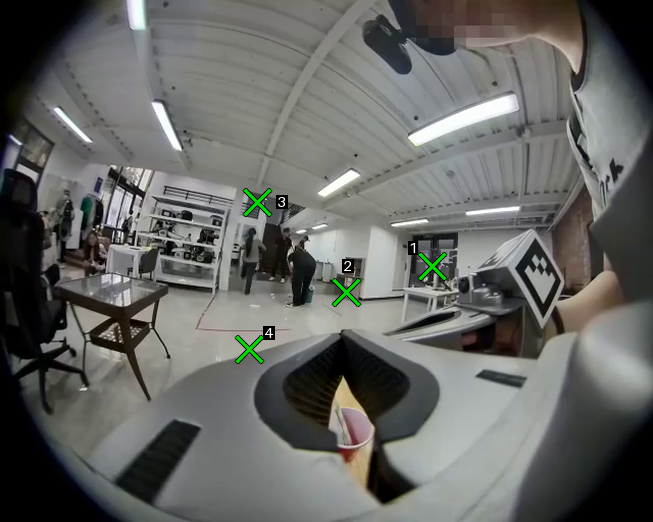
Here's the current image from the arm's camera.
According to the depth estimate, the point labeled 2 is 4.14 meters from the camera.
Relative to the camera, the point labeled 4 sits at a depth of 1.25 meters.
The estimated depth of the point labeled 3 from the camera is 5.65 meters.
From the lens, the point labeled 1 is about 4.38 meters away.
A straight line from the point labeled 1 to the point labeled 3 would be 6.82 meters long.
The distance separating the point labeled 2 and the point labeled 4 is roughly 3.11 meters.
